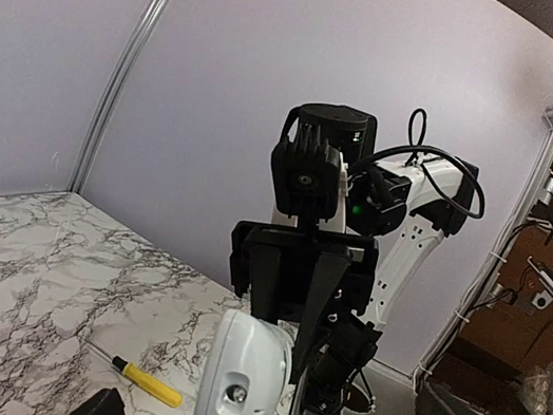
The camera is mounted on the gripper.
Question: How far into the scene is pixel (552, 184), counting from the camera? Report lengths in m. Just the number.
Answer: 0.652

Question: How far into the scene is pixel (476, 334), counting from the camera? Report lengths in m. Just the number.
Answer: 1.828

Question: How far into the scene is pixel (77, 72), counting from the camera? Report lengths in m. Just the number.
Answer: 0.707

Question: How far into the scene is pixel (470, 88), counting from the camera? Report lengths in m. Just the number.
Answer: 0.701

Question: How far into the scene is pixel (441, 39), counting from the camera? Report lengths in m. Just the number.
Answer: 0.705

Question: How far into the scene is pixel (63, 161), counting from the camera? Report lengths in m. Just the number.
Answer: 0.801

